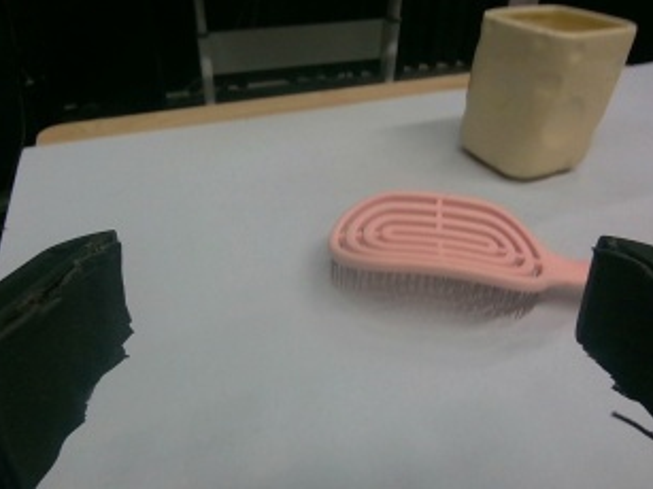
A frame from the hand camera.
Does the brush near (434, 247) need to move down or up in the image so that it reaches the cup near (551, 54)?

up

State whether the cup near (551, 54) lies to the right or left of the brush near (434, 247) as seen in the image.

right

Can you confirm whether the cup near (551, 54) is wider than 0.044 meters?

yep

